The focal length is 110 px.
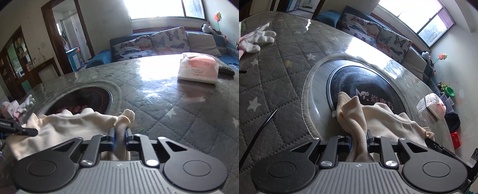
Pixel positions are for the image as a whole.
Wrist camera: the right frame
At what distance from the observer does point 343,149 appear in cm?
9.8

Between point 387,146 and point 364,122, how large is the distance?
0.219ft

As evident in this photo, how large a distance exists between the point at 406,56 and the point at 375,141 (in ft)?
6.95

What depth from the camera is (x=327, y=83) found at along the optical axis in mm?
209

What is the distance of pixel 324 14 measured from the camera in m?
0.82

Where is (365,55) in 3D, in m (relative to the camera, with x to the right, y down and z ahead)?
(0.022, -0.176, 0.370)

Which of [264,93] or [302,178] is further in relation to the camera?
[264,93]

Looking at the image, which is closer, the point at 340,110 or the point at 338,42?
the point at 340,110

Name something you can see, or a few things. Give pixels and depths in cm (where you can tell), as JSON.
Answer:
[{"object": "table", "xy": [283, 83], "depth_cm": 15.2}, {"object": "white glove", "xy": [258, 38]}, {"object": "round dark burner", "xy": [365, 92], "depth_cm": 25.7}]

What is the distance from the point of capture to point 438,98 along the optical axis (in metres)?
0.41

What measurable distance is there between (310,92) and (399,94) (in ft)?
0.90

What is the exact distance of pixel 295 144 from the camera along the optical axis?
12.0cm

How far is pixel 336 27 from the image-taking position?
4.006 ft

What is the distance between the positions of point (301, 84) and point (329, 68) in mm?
82

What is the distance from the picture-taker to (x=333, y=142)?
0.294ft

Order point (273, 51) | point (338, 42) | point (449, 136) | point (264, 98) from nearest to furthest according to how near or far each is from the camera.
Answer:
1. point (264, 98)
2. point (273, 51)
3. point (338, 42)
4. point (449, 136)

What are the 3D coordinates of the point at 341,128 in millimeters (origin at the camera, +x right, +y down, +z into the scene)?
(-29, 37, 173)

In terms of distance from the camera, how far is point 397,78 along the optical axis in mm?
407
